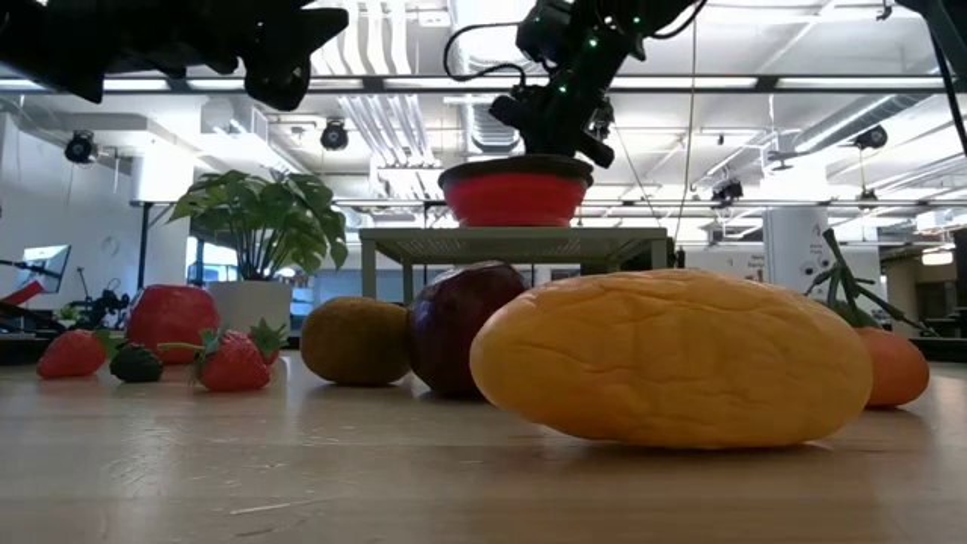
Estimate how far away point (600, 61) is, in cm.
55.3
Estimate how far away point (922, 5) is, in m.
0.442
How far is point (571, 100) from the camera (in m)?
0.570
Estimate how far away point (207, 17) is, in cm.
30.1
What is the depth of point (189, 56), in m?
0.345
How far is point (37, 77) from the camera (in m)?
0.378
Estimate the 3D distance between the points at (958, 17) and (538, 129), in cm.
36.5
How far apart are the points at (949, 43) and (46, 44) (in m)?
0.730
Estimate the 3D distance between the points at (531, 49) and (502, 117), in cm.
12.7
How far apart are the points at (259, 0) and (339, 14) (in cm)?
5.7
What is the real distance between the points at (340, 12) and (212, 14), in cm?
8.3
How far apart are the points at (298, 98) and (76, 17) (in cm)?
14.8
